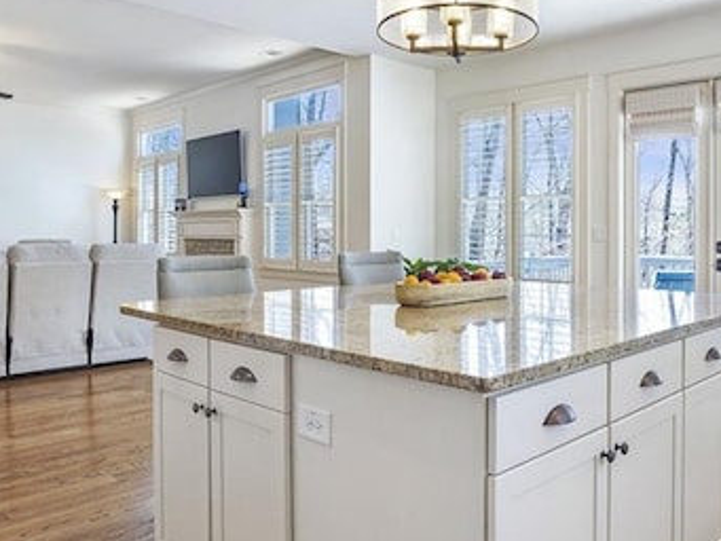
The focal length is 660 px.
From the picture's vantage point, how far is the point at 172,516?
2143 mm

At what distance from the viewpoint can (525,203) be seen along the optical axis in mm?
5595

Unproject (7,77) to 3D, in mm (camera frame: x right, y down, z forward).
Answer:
(-3883, -2160, 7629)

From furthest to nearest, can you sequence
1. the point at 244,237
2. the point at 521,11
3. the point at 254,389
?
the point at 244,237, the point at 521,11, the point at 254,389

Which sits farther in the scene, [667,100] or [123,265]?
[123,265]

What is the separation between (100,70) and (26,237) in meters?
3.01

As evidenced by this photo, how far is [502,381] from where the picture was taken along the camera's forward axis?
1.21m

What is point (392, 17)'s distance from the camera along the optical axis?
247 centimetres

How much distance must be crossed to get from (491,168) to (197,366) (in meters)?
4.41

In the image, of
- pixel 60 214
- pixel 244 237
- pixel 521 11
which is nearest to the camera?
pixel 521 11

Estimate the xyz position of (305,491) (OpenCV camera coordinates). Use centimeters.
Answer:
(-13, 54, 165)

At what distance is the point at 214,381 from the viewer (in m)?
1.91

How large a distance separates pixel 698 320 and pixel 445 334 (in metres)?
0.83

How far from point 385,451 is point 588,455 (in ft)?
1.57

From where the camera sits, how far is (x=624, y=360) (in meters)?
1.61

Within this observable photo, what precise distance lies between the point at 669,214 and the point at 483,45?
2778 millimetres

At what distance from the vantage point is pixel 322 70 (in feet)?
20.8

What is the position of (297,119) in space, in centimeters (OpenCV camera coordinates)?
(-63, -158, 687)

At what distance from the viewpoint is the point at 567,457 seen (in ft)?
4.71

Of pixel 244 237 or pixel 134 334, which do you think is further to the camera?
pixel 244 237

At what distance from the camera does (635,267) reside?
4.91m

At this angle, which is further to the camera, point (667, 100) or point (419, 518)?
point (667, 100)

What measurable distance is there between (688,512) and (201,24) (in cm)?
512
